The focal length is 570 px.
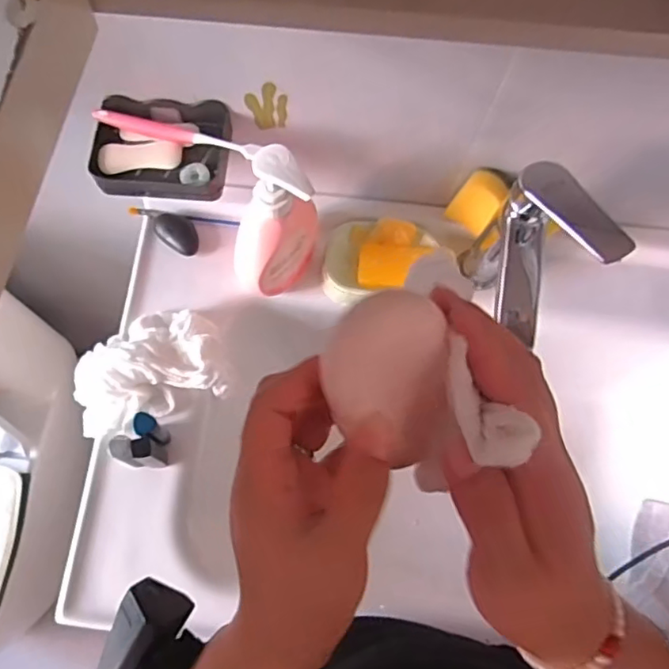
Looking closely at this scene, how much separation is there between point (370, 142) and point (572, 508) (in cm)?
48.3

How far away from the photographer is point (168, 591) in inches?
11.04

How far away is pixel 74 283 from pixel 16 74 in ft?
2.80

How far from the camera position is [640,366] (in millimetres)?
727

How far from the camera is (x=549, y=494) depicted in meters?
0.24

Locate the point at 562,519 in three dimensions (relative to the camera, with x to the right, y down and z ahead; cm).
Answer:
(9.3, 7.8, 24.4)

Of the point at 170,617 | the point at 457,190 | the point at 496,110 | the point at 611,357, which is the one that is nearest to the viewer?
the point at 170,617

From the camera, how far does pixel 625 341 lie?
0.73 meters

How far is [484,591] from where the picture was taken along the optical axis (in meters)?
0.24

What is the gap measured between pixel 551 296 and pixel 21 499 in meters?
0.93

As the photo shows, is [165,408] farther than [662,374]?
No

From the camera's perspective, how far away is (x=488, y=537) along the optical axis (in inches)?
9.17

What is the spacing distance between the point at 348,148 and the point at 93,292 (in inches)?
26.45

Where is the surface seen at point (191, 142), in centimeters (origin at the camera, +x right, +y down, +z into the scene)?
(-14.3, -18.9, 56.6)

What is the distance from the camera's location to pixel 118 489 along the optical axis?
57.1cm

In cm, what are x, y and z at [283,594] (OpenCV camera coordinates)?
(-2.3, 11.3, 23.9)

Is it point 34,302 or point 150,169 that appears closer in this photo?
point 150,169

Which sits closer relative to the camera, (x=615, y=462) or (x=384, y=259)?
(x=384, y=259)

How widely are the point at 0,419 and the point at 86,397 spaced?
1.446ft

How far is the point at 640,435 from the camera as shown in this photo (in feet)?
2.40

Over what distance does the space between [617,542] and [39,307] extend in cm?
101.4

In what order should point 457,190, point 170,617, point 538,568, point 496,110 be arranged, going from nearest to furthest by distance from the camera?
1. point 538,568
2. point 170,617
3. point 496,110
4. point 457,190

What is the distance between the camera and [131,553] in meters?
0.56
